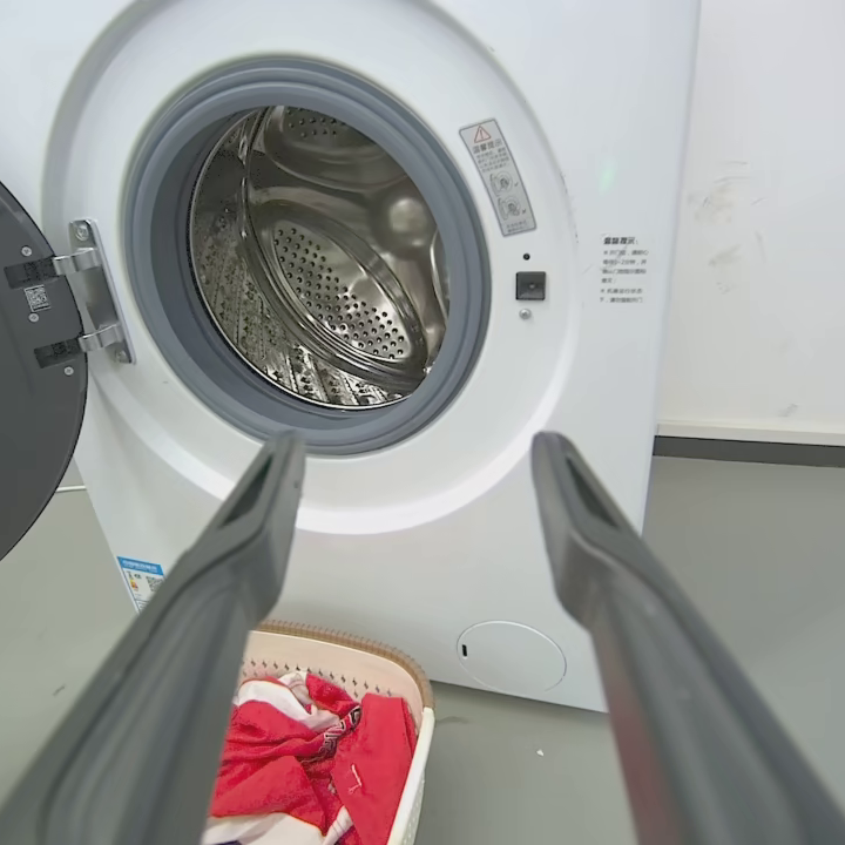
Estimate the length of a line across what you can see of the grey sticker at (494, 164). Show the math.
Actual size ≈ 8.1 cm
Opposite edges: (477, 123), (523, 231)
Size in the image = √((523 - 477)² + (231 - 123)²) = 117 px
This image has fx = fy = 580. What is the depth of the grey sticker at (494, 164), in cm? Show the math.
Distance = focal length × actual size / size in the image = 580 × 8.1 / 117 = 40.2 cm
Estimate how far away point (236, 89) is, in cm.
44.2
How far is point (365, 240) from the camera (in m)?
0.861
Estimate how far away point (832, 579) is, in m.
0.786
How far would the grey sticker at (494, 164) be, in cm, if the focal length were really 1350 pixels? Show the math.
Distance = focal length × actual size / size in the image = 1350 × 8.1 / 117 = 93.5 cm
